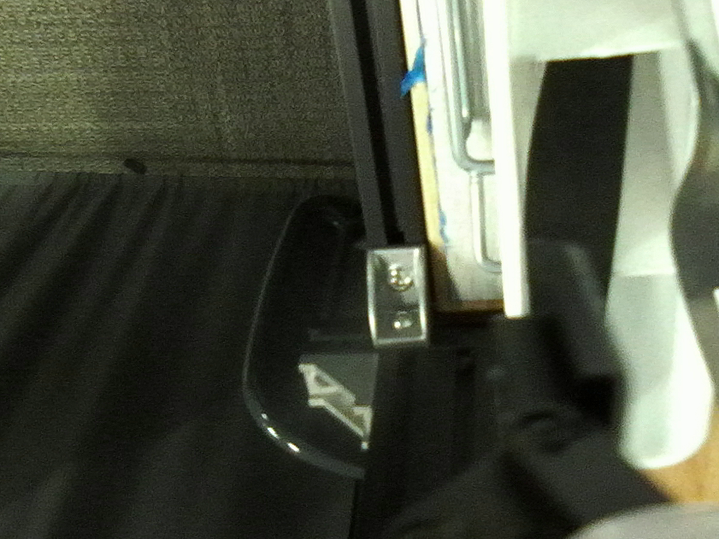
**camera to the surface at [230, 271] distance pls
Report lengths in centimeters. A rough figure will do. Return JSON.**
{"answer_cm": 110}

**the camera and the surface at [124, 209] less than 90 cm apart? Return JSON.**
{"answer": false}

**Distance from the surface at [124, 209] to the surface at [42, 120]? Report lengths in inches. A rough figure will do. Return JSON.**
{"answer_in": 8}

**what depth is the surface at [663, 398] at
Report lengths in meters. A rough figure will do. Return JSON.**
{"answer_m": 0.20}

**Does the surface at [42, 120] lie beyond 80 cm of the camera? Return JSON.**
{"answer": true}

